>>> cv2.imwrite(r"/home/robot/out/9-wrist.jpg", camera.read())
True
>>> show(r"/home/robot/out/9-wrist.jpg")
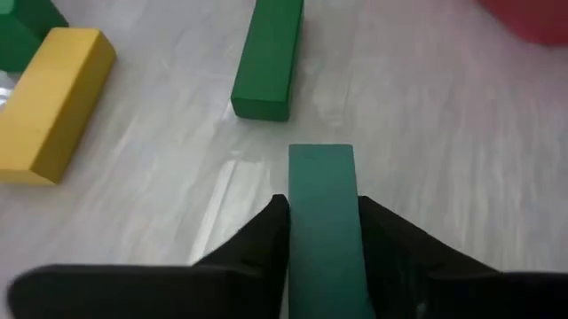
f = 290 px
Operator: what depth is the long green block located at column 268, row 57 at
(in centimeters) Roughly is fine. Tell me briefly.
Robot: 12 cm or so.
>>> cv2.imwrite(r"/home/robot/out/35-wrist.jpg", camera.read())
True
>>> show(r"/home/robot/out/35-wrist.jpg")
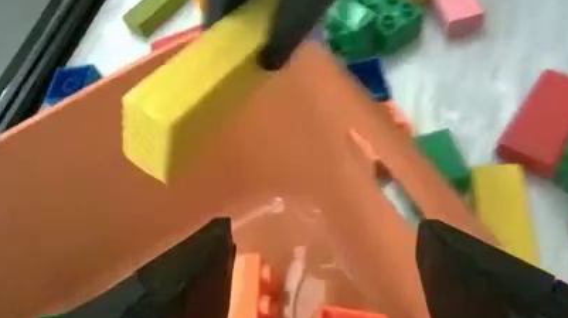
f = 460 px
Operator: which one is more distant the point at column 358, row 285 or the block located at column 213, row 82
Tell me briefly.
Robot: The point at column 358, row 285.
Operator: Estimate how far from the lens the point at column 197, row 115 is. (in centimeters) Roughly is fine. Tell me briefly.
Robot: 11 cm from the camera.
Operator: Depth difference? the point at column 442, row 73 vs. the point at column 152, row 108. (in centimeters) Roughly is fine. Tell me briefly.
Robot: The gap is 20 cm.
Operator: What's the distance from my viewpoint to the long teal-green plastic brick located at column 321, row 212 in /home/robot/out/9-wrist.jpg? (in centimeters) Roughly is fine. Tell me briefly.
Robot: Somewhere near 9 cm.
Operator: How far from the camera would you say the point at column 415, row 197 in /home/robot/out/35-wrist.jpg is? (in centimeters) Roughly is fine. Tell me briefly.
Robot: 16 cm or so.
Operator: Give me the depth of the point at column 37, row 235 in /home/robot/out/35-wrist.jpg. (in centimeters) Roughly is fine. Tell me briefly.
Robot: I'd say 22 cm.
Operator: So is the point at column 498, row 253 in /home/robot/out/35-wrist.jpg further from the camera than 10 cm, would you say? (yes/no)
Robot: No.
